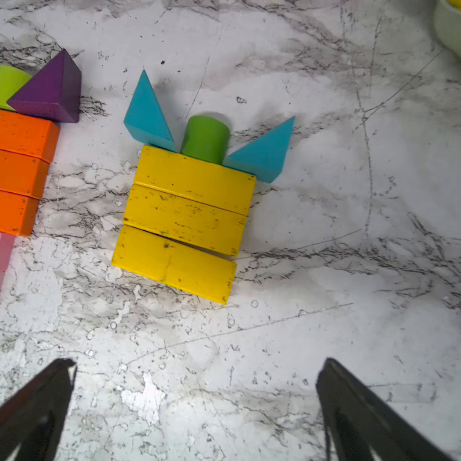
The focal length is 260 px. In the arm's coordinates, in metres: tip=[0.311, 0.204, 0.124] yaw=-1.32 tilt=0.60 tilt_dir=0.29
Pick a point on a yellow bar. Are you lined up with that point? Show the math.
Yellow bar: pixel (191, 270)
Spot straight below the gripper: (201, 318)
Gap right in the image ≈ -0.008 m
Gap up in the image ≈ 0.035 m
Image right, in the arm's axes = (cos(yaw), sin(yaw)) = (cos(-1.32), sin(-1.32)) = (0.248, -0.969)
Image up, in the arm's axes = (-sin(yaw), cos(yaw)) = (0.969, 0.248)
Move = gap right · image right + gap up · image up = -0.008 · (0.248, -0.969) + 0.035 · (0.969, 0.248) = (0.032, 0.016) m
Target = tip + move = (0.311, 0.204) + (0.032, 0.016) = (0.343, 0.220) m
Distance to move = √(0.032² + 0.016²) = 0.036 m
Lined up (within 0.02 m)? 0.036 ≥ 0.02, so no
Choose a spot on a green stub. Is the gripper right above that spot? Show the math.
Green stub: pixel (206, 132)
Spot straight below the gripper: (201, 318)
Gap right in the image ≈ 0.003 m
Gap up in the image ≈ 0.132 m
Image right, in the arm's axes = (cos(yaw), sin(yaw)) = (cos(-1.32), sin(-1.32)) = (0.248, -0.969)
Image up, in the arm's axes = (-sin(yaw), cos(yaw)) = (0.969, 0.248)
Move = gap right · image right + gap up · image up = 0.003 · (0.248, -0.969) + 0.132 · (0.969, 0.248) = (0.129, 0.030) m
Target = tip + move = (0.311, 0.204) + (0.129, 0.030) = (0.440, 0.234) m
Distance to move = √(0.129² + 0.030²) = 0.132 m
Lined up (within 0.02 m)? 0.132 ≥ 0.02, so no
